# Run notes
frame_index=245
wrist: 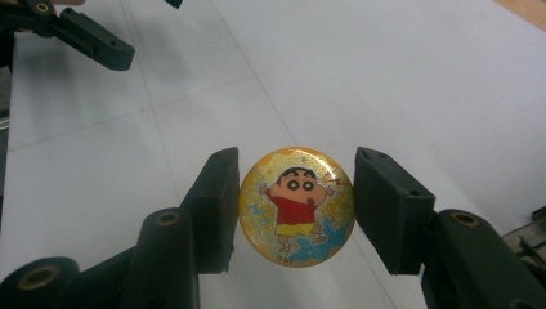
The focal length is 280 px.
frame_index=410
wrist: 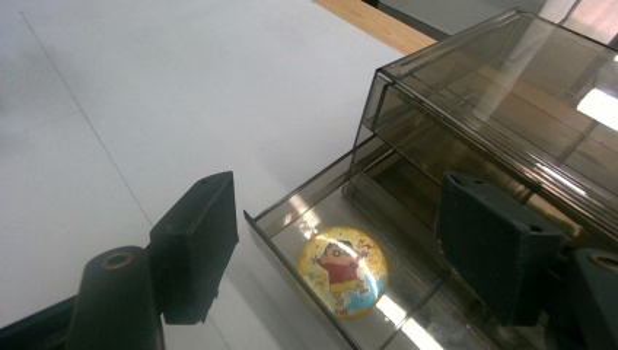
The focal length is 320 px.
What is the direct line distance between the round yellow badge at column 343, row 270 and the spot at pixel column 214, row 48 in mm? 274
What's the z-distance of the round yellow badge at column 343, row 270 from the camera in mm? 149
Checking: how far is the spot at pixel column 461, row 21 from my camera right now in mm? 1491
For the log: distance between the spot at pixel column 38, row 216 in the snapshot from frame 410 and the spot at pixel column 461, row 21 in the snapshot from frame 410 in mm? 1743
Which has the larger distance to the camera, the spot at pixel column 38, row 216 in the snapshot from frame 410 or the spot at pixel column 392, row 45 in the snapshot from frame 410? spot at pixel column 392, row 45 in the snapshot from frame 410
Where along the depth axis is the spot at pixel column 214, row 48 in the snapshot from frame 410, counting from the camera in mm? 326
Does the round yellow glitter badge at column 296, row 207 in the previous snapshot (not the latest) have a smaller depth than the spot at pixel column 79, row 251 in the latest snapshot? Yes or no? Yes
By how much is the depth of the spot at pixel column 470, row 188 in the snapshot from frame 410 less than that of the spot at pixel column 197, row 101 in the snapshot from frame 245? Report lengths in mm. 148
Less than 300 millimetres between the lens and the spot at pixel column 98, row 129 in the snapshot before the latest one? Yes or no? Yes
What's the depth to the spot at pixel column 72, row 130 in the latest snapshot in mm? 244
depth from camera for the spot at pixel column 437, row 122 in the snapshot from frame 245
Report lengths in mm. 224
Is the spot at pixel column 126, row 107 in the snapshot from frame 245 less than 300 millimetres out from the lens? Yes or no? Yes
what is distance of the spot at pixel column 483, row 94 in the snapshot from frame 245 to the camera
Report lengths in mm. 241
